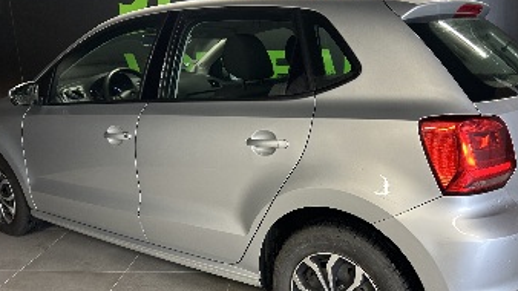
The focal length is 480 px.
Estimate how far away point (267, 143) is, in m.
1.71
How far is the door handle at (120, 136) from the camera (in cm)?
222.4
